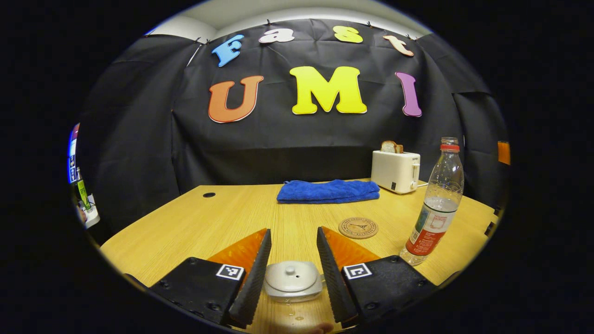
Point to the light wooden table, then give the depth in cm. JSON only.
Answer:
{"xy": [195, 222], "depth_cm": 29.3}

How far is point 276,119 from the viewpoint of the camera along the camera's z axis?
23.91 inches

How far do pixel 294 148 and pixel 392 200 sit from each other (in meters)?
0.438

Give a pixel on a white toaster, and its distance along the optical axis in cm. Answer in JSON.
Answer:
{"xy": [396, 170], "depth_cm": 41.8}

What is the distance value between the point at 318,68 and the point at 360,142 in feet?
1.497

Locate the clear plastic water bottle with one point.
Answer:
(435, 203)

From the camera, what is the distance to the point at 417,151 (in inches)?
21.78

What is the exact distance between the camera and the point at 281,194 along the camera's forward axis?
0.458 meters

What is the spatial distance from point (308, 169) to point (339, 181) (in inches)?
6.33

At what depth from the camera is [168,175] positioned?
1.908ft

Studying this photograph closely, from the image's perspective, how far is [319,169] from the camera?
0.630m

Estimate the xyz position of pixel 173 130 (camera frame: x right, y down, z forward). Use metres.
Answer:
(-0.681, -0.248, 0.594)

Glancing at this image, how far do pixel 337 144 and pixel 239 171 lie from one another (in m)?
0.459

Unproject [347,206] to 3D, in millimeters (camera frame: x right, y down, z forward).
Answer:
(151, 120, 392)

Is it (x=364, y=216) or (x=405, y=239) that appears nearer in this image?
(x=405, y=239)

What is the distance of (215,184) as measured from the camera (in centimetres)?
67.7

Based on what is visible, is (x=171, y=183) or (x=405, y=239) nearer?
(x=405, y=239)

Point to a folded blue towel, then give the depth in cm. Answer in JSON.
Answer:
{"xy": [328, 191], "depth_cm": 44.7}

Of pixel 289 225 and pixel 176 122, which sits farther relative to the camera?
pixel 176 122

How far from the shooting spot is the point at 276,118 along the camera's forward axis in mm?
607

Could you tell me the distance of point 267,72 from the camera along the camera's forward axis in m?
0.600

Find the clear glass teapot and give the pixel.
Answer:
(294,294)

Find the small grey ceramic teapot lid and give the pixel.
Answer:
(292,274)
